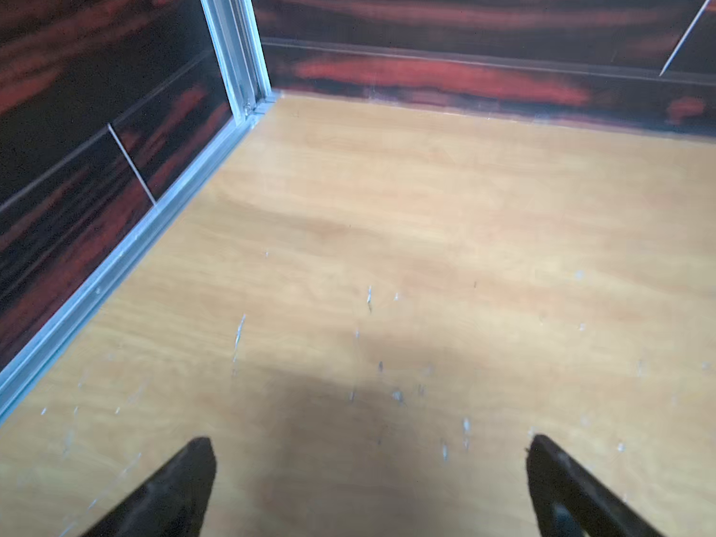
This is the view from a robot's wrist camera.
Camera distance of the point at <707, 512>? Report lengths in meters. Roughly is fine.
around 0.14 m

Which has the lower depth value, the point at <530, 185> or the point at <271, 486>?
the point at <271, 486>

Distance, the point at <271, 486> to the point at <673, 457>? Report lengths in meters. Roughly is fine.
around 0.19 m

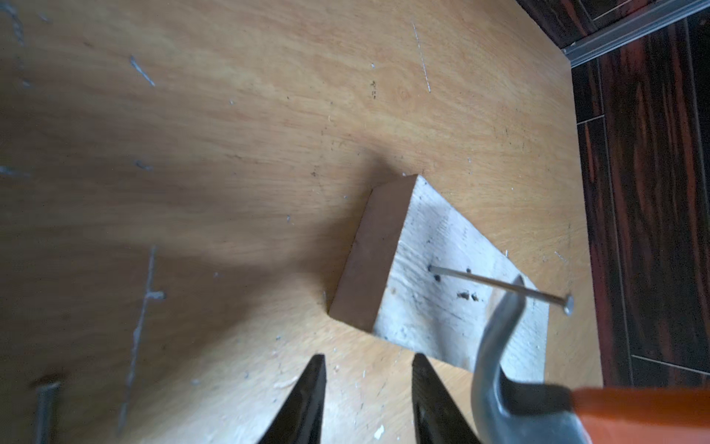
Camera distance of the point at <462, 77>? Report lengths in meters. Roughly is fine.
around 0.24 m

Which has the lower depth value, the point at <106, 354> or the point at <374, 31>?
the point at <106, 354>

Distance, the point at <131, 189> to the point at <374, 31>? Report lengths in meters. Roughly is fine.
around 0.16 m

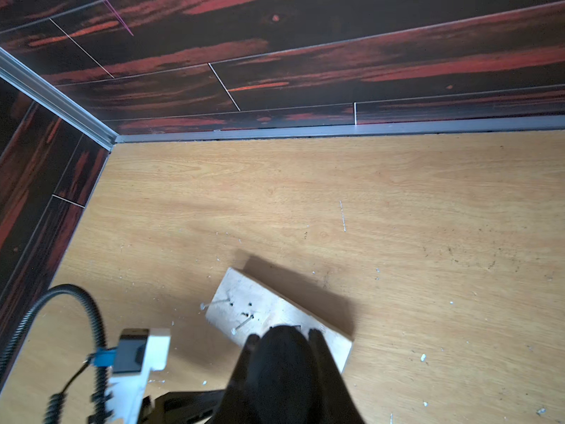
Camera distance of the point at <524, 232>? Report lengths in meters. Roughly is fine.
around 0.32 m

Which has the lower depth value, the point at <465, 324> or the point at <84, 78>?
the point at <465, 324>

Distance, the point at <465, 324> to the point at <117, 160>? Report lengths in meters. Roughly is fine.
around 0.78 m

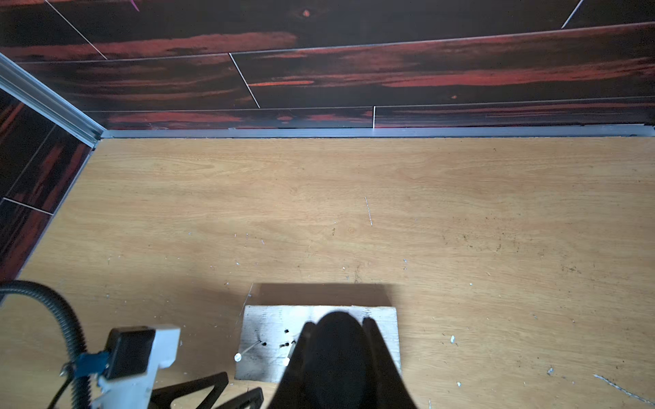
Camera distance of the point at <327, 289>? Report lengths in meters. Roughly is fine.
around 0.34 m

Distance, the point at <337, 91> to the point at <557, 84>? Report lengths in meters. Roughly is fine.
around 0.34 m

